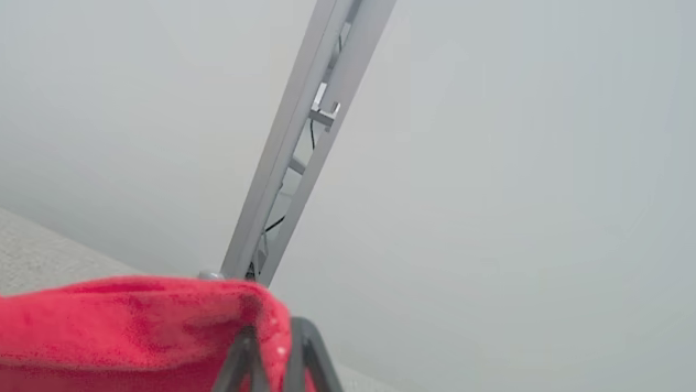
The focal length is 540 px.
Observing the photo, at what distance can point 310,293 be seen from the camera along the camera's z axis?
70.5cm

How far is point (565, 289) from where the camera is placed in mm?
666

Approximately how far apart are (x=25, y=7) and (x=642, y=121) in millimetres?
687

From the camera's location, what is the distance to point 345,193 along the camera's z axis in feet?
2.17

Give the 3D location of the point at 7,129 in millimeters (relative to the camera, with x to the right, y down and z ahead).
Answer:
(-432, -87, 645)

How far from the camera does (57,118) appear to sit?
0.64 meters

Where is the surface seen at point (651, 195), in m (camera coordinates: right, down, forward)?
(0.319, 0.002, 0.627)

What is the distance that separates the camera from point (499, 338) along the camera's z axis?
2.273 ft

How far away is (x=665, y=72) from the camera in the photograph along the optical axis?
0.59m

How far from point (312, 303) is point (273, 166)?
188 millimetres

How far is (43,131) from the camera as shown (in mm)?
644

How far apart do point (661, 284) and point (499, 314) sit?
0.572ft

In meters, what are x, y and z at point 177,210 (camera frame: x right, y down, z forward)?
(-0.217, 0.019, 0.672)

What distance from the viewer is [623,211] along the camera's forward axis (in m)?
0.63

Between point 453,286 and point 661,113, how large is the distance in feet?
0.92

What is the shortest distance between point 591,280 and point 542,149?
6.54 inches

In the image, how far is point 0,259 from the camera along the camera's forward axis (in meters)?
0.32

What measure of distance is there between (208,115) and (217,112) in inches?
0.44
